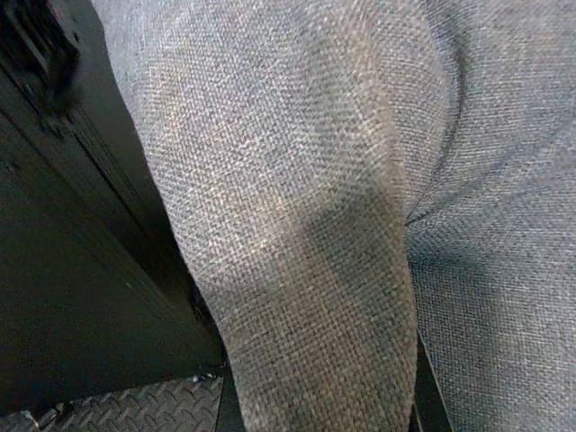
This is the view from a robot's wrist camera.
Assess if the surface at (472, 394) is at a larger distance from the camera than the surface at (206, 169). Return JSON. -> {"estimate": true}
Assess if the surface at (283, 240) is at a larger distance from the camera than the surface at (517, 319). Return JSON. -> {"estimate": false}
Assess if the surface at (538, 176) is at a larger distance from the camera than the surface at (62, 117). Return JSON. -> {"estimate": false}
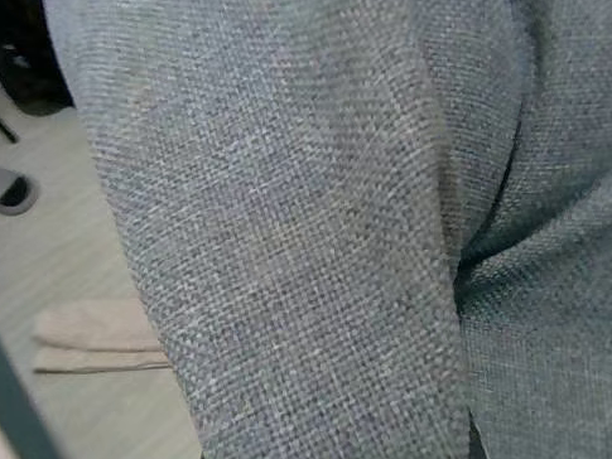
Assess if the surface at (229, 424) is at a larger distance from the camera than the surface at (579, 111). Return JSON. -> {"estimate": false}
